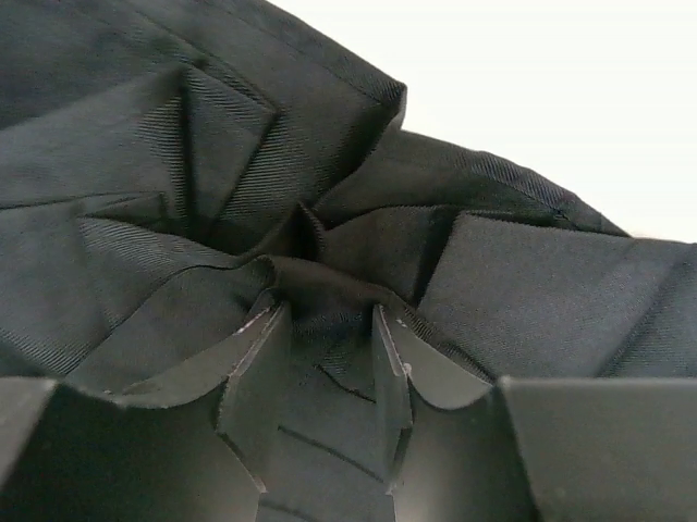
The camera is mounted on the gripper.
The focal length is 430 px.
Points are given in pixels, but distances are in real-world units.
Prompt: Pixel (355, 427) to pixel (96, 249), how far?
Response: Approximately 0.128 metres

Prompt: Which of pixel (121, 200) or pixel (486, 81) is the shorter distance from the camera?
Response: Pixel (486, 81)

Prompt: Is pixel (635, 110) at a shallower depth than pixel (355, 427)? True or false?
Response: True

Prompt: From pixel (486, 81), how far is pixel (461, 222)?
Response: Approximately 0.047 metres

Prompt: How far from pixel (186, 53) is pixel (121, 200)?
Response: Approximately 0.059 metres

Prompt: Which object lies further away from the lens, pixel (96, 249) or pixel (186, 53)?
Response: Pixel (96, 249)

